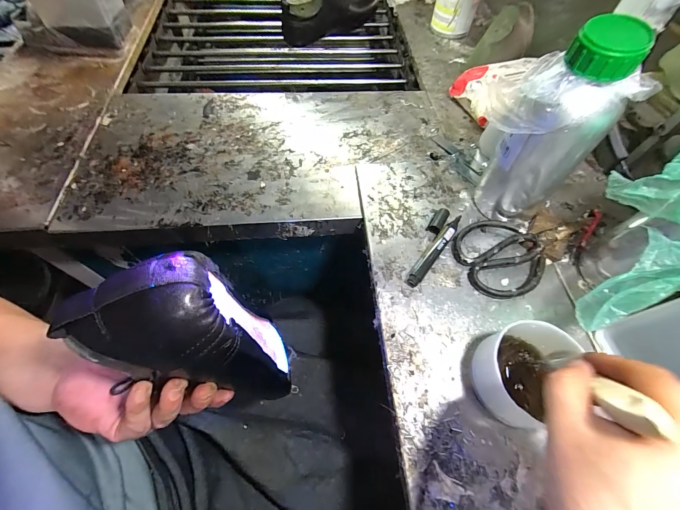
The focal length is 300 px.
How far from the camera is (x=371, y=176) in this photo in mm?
456

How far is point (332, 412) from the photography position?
48.9 centimetres

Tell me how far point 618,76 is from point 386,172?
26.6 centimetres

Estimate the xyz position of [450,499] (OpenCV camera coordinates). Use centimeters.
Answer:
(10.0, 22.0, 27.2)

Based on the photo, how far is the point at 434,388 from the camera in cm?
31.7

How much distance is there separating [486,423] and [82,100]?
31.33 inches

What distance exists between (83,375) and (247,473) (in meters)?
0.23

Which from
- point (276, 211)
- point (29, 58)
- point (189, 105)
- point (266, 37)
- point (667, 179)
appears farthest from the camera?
point (266, 37)

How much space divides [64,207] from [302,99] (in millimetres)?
411

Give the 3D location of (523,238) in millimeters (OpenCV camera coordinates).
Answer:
(238, -22, 391)

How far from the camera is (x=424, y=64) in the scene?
0.63 m

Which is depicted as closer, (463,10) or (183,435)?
(183,435)

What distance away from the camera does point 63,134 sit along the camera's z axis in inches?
19.44

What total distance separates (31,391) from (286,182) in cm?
35.0

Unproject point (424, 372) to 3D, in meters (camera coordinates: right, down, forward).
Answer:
(0.091, 0.127, 0.323)

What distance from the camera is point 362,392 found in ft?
1.67

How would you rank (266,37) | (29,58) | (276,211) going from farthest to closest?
(266,37)
(29,58)
(276,211)

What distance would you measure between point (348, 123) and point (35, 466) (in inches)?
21.68

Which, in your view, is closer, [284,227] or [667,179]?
[667,179]

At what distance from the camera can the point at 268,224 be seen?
42.2 centimetres

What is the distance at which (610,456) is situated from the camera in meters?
0.14

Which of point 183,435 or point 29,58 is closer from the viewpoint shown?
point 183,435

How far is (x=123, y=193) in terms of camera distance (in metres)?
0.44
